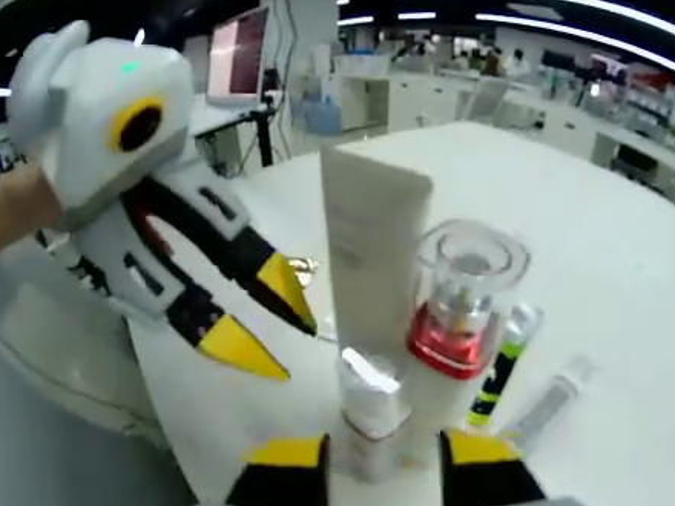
Between point <468, 229> and point <640, 229>, the one that comes first in depth is point <468, 229>.
Between point <477, 339> and point <591, 221>, the one that comes first in depth is point <477, 339>.
Between point <614, 115> and point <189, 207>, the one that comes first in depth is point <189, 207>.
The camera sees point <198, 55> at a depth of three thousand six hundred twenty millimetres.
